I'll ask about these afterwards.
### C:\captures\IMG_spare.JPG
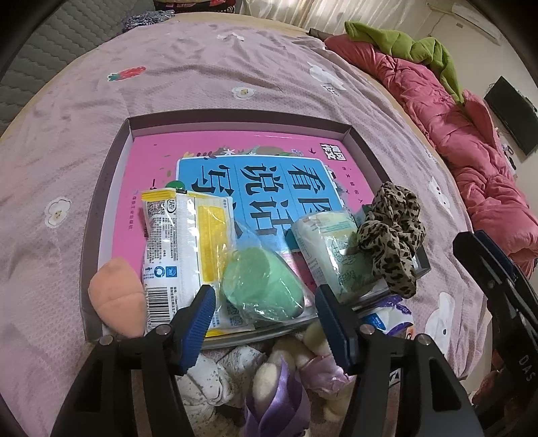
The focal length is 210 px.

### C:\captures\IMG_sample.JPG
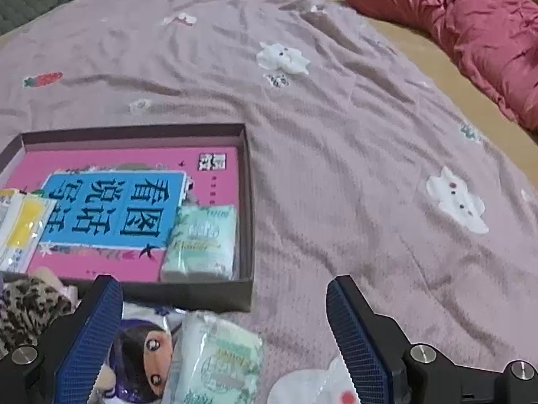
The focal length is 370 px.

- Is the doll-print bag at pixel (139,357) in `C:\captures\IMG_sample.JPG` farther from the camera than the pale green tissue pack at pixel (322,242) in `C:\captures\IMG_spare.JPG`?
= yes
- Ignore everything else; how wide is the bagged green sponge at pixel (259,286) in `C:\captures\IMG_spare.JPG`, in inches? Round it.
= 2
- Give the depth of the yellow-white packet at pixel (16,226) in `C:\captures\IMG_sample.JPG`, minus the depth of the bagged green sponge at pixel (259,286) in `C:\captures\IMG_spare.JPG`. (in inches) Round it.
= 8
